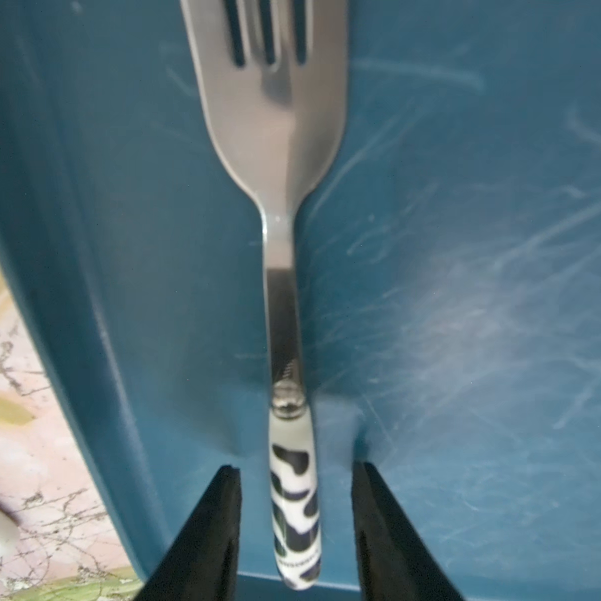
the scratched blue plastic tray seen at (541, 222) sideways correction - Right by 44 mm.
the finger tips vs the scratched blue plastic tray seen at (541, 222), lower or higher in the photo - Lower.
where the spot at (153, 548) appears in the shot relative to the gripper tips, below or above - Below.
